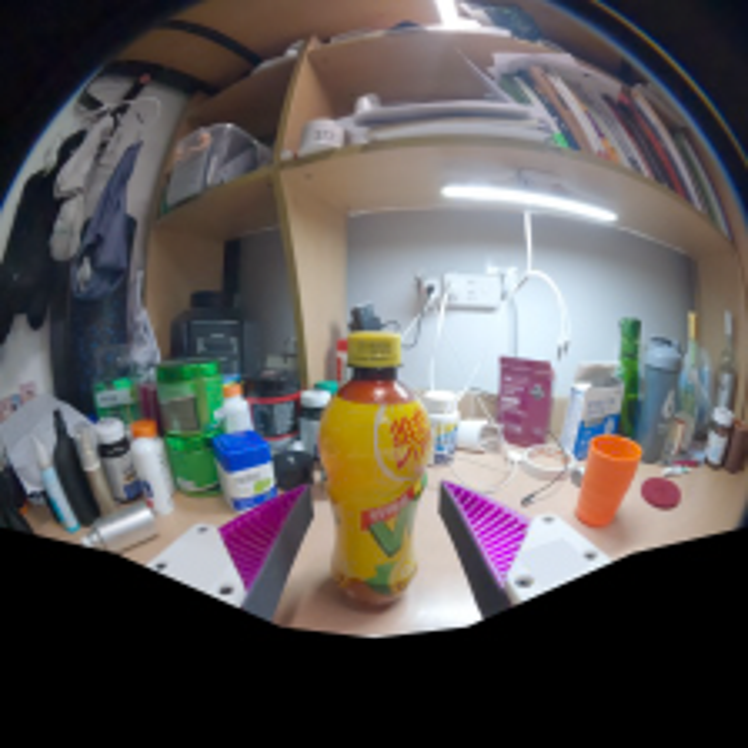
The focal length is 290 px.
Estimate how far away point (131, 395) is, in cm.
32.7
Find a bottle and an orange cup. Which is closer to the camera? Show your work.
Bottle: pixel (375, 439), depth ≈ 14.0 cm
Orange cup: pixel (612, 462), depth ≈ 21.2 cm
Comparison: 14.0 < 21.2
Answer: bottle
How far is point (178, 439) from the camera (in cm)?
28.7
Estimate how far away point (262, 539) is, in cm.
9.2
